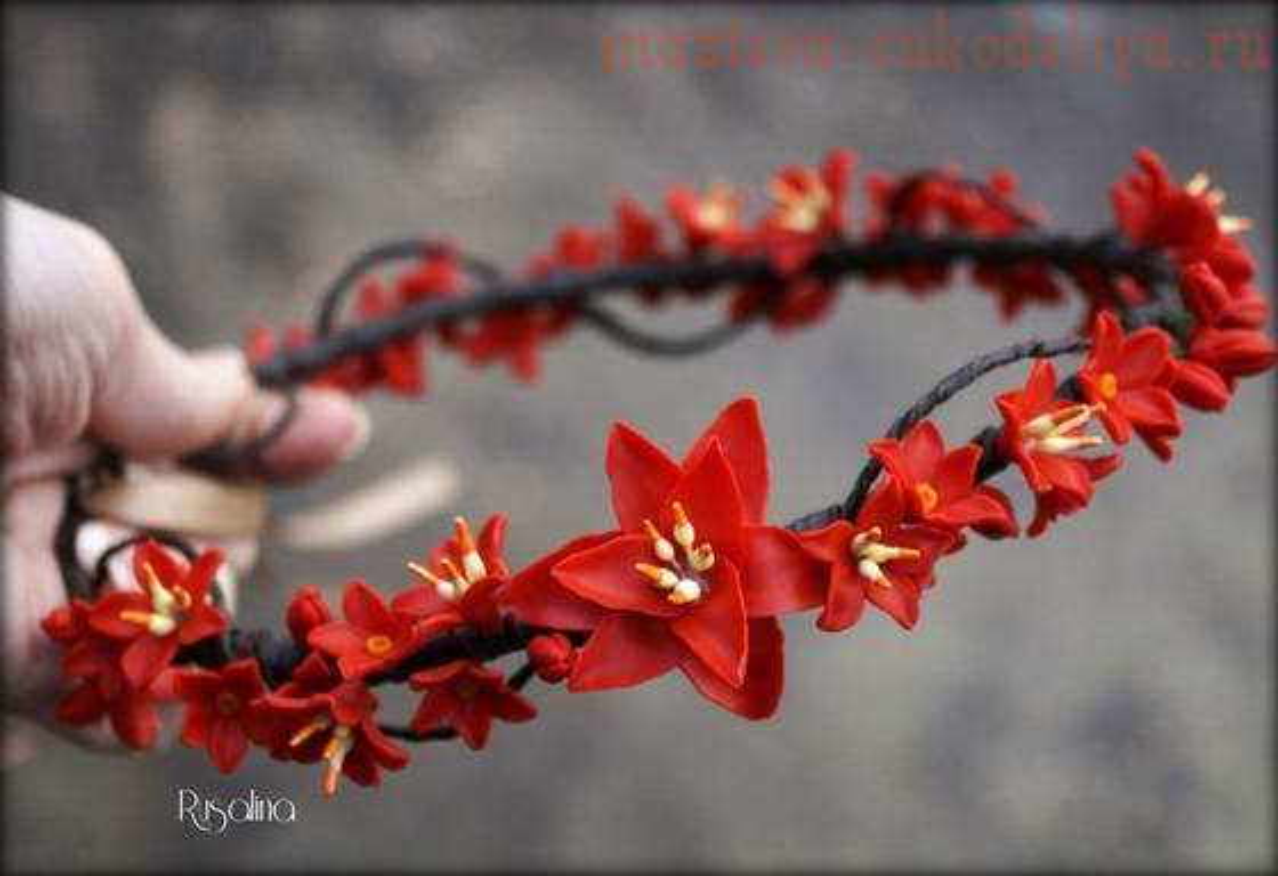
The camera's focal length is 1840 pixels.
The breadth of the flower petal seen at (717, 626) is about 1.0cm.
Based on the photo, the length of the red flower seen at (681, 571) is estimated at 4.3cm.
